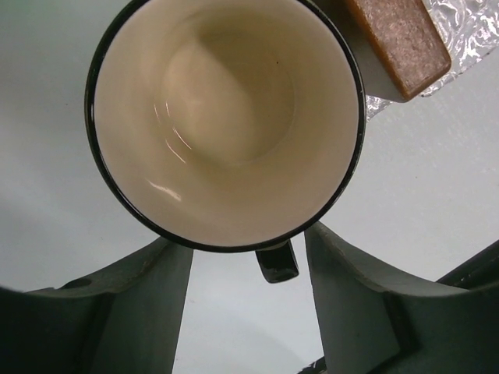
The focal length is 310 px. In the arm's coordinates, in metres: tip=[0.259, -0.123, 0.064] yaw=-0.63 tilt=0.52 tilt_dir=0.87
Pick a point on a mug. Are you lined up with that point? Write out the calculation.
Mug: at (226, 104)
Where the gripper would land: (245, 186)
Gap right in the picture ≈ -0.009 m
Gap up in the picture ≈ 0.055 m
Picture right, in the arm's axes = (cos(yaw), sin(yaw)) = (cos(-0.63), sin(-0.63)) = (0.808, -0.589)
Picture up, in the arm's axes = (-sin(yaw), cos(yaw)) = (0.589, 0.808)
Move = gap right * picture right + gap up * picture up = -0.009 * (0.808, -0.589) + 0.055 * (0.589, 0.808) = (0.025, 0.050) m
New position = tip + move = (0.259, -0.123) + (0.025, 0.050) = (0.284, -0.073) m
Distance to move = sqrt(0.025^2 + 0.050^2) = 0.056 m
Lined up (within 0.02 m)? 0.056 >= 0.02, so no
